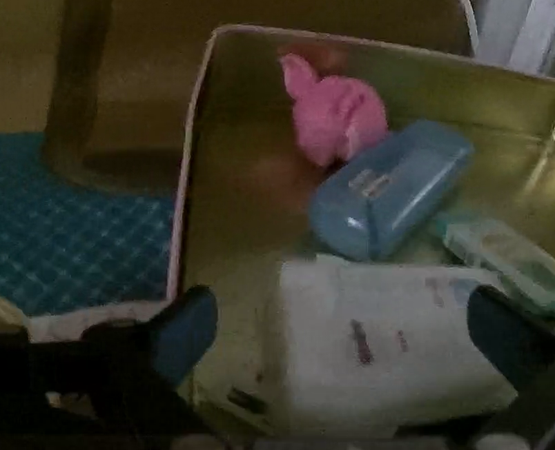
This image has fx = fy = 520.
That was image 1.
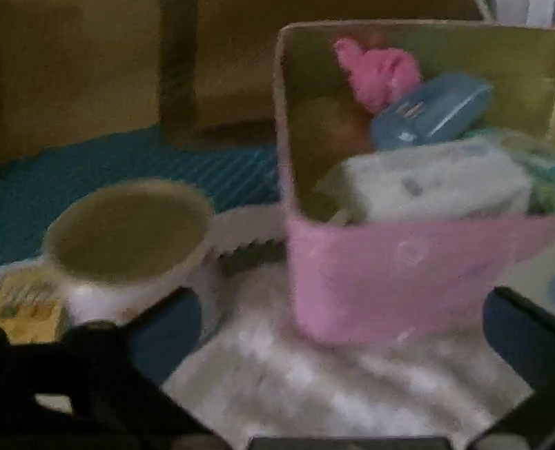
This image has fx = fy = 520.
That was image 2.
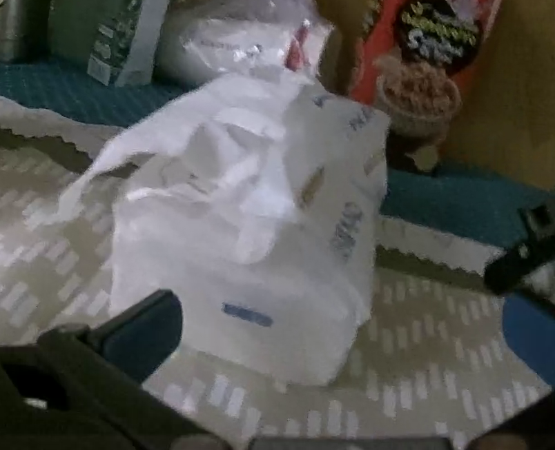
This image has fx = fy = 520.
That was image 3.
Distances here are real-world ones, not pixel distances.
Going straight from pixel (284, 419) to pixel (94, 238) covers 105 mm.
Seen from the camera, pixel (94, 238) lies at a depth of 204 mm.
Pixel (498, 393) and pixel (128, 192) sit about 157 mm from each other.
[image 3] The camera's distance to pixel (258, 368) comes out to 168 mm.
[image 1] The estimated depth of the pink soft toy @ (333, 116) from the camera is 295 mm.
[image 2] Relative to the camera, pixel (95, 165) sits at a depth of 395 mm.
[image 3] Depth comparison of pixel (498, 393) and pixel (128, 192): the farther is pixel (498, 393).
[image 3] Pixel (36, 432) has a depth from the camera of 62 mm.
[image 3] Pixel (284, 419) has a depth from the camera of 157 mm.
